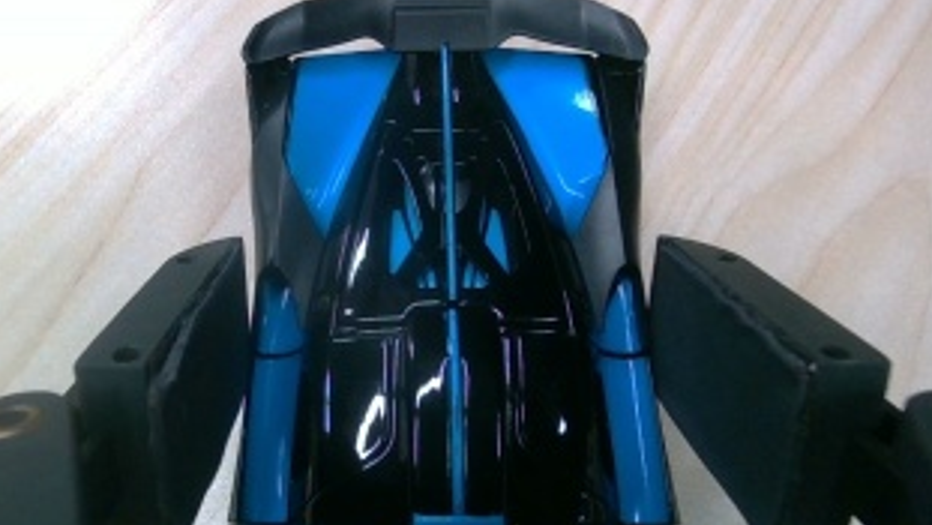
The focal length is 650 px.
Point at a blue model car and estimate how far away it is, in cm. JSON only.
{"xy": [454, 475], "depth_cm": 8.1}
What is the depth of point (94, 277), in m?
0.13
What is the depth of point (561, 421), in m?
0.08
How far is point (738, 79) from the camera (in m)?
0.14
